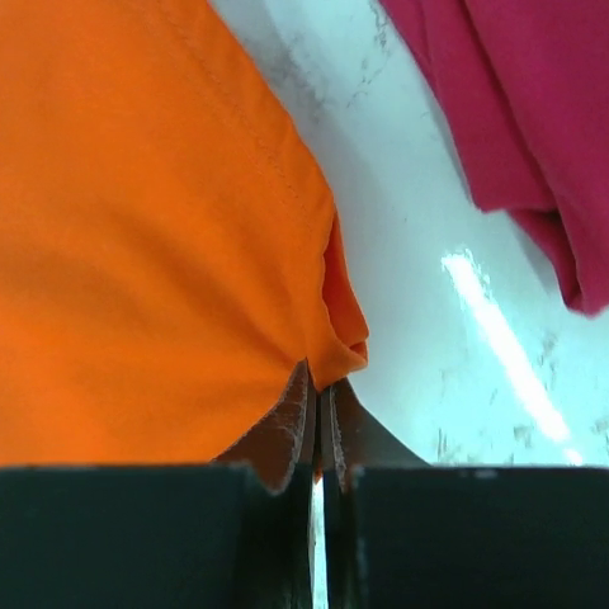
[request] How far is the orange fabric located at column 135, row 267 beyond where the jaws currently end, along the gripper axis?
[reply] 4cm.
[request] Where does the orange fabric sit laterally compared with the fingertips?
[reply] 6cm left.
